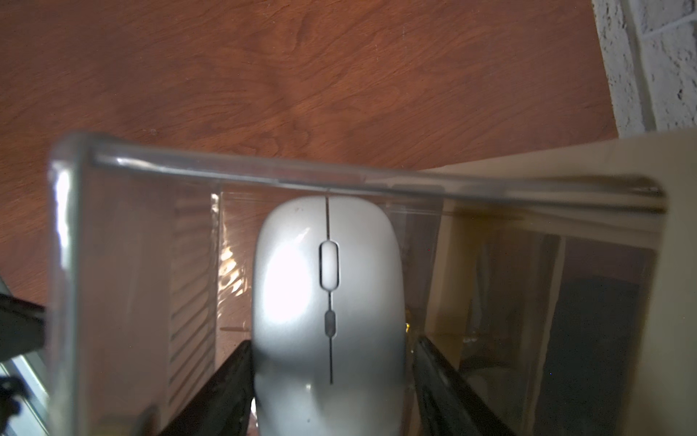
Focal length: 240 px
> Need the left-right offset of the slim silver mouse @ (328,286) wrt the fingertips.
left 0.4 cm
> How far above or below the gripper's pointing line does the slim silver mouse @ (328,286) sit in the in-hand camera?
up 3.0 cm
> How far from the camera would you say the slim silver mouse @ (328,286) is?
about 8.4 cm
